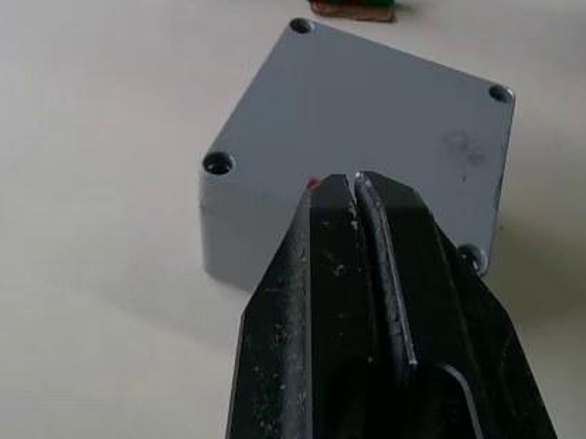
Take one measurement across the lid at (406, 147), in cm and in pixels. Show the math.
Actual span ≈ 7.4 cm
Opposite edges: (243, 97), (501, 177)
Span in pixels = √((501 - 243)² + (177 - 97)²) = 270 px
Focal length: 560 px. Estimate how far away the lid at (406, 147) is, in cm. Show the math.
Depth = focal length × actual span / span in pixels = 560 × 7.4 / 270 = 15.3 cm
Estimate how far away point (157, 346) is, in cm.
16.5
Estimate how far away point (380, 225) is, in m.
0.07
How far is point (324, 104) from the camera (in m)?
0.16
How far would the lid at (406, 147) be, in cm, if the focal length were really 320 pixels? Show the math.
Depth = focal length × actual span / span in pixels = 320 × 7.4 / 270 = 8.8 cm
